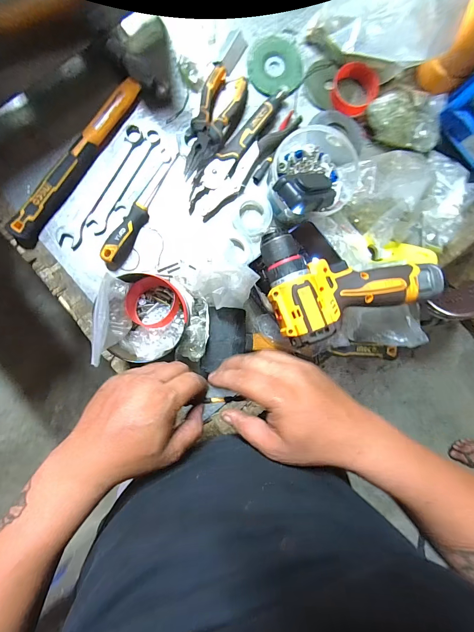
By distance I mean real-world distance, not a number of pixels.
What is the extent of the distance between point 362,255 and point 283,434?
13.21 inches

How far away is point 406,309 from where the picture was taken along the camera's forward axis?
43.7 centimetres

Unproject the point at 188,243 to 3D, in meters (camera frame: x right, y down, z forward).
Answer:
(-0.075, -0.113, 0.480)

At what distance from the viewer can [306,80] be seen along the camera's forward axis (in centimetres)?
49.2

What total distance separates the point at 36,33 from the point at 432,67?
614 millimetres

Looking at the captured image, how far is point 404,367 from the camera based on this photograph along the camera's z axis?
1.368 metres

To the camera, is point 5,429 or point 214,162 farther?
point 5,429

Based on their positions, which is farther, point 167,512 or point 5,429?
point 5,429

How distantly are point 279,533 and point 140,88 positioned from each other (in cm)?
57.0

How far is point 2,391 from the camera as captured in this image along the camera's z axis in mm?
1163

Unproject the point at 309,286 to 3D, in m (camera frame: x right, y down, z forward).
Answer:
(0.083, -0.033, 0.354)

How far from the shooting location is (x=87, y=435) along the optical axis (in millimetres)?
255

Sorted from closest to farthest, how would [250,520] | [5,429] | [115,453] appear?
1. [250,520]
2. [115,453]
3. [5,429]

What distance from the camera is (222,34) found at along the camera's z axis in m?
0.478

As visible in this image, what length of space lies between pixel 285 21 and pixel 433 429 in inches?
61.45

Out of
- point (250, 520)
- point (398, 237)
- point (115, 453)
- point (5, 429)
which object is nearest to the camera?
point (250, 520)

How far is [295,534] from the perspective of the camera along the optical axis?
20.9cm

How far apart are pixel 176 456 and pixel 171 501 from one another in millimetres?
37

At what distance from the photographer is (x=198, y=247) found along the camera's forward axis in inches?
18.87

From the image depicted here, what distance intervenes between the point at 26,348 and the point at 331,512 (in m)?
1.290

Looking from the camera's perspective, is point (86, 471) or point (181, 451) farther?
point (181, 451)

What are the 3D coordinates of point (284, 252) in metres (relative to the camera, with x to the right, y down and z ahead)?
(0.056, -0.075, 0.365)

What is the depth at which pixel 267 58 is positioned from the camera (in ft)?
1.576
